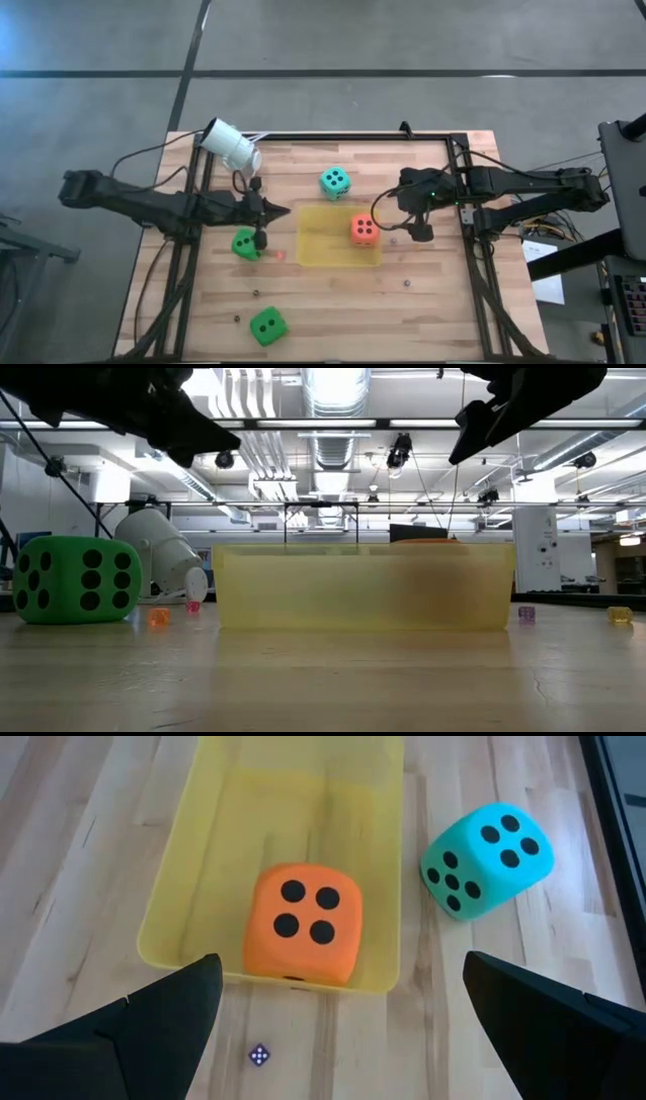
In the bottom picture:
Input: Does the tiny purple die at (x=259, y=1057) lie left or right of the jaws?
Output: Hmm, left.
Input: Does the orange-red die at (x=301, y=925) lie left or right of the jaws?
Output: Hmm, left.
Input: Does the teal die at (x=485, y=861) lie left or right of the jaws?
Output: Hmm, right.
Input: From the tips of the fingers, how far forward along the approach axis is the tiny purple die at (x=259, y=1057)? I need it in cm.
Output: Approximately 11.4 centimeters.
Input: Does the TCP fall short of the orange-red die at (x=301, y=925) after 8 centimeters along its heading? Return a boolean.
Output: True
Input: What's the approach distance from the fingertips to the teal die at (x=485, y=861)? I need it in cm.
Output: Around 17.3 centimeters forward.
